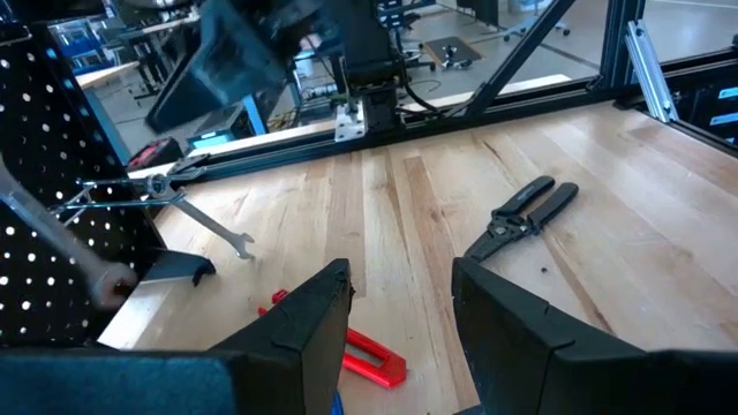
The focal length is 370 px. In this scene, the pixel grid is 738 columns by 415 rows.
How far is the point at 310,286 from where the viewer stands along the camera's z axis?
0.272ft

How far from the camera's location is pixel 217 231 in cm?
38.7

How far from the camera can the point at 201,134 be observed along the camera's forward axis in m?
1.932

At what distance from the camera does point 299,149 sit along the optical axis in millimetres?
620

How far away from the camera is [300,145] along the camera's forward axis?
0.661m

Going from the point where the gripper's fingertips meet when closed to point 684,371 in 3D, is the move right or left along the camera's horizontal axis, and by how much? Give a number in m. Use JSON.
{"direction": "right", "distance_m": 0.021}

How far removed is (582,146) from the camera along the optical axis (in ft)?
1.565

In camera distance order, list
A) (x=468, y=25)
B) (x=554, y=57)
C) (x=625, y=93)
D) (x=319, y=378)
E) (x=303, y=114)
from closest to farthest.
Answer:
(x=319, y=378), (x=625, y=93), (x=303, y=114), (x=554, y=57), (x=468, y=25)

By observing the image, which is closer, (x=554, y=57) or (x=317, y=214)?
(x=317, y=214)

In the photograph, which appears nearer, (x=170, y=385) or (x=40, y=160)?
(x=170, y=385)

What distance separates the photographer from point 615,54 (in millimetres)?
547

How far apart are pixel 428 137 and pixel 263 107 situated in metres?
1.695

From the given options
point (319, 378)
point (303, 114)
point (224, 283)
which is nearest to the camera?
point (319, 378)

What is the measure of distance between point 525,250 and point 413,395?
6.71 inches

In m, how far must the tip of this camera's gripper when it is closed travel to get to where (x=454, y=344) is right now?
0.192

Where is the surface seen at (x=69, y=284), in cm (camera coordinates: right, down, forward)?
(-25.8, 6.3, 31.5)

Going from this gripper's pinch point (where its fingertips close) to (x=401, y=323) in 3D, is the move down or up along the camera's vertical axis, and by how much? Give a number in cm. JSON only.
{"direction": "down", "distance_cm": 7.2}

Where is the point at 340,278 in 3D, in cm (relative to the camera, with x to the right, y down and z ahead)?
(-0.7, 1.6, 8.8)

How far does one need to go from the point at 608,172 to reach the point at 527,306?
0.422 meters

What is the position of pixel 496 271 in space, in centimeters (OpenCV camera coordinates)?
(11.0, 5.4, 32.8)

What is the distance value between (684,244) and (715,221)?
0.150 feet

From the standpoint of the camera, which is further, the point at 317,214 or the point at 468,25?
the point at 468,25

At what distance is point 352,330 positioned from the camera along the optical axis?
296 millimetres

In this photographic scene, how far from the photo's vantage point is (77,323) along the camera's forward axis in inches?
12.58

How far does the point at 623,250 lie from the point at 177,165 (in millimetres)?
682

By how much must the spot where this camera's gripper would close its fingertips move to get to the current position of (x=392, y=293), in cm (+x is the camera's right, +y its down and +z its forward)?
(0.9, 5.4, 22.2)

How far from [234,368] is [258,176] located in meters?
0.603
